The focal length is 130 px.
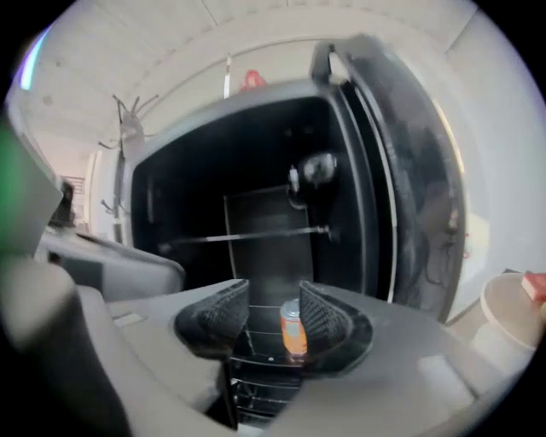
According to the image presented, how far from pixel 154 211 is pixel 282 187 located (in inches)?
13.74

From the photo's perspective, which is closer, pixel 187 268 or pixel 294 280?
pixel 187 268

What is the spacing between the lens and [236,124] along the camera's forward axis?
132 mm

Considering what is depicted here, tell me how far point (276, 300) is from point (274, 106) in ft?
1.764

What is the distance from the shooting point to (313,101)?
0.345 ft

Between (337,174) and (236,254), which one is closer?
(337,174)

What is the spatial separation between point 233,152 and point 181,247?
23.4 centimetres

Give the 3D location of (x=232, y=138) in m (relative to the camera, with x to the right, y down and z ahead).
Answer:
(-0.057, -0.110, 0.158)

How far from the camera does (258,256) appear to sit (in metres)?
0.441

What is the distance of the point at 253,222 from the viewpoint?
44.1 cm

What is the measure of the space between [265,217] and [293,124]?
0.319m

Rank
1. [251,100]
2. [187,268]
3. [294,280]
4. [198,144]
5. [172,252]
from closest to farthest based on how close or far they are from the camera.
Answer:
1. [251,100]
2. [198,144]
3. [172,252]
4. [187,268]
5. [294,280]

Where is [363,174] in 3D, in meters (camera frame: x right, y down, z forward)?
(0.074, -0.036, 0.091)

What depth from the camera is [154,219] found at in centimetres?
19.7

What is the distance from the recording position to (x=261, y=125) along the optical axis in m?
0.139

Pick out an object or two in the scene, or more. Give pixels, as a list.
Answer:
- orange drink can (292,329)

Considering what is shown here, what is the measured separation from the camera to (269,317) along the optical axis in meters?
0.442

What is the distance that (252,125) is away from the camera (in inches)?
5.40
